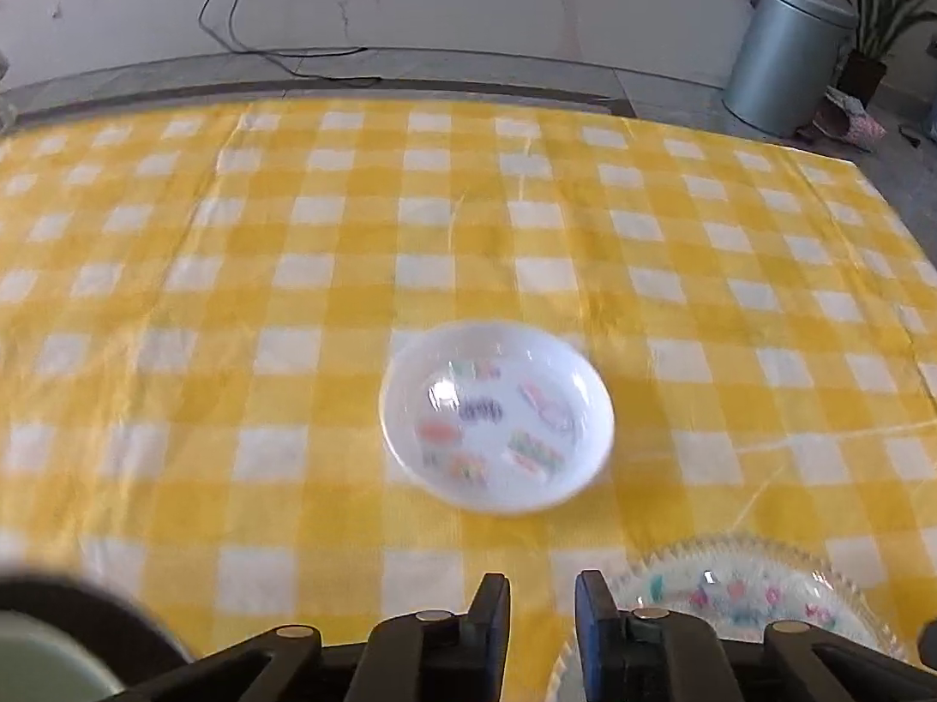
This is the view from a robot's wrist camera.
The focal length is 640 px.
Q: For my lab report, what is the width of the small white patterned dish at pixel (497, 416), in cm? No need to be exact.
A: about 10 cm
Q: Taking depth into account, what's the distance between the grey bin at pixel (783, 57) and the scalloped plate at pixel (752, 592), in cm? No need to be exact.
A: about 149 cm
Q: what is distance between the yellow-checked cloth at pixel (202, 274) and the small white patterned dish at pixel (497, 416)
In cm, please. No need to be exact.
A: about 18 cm
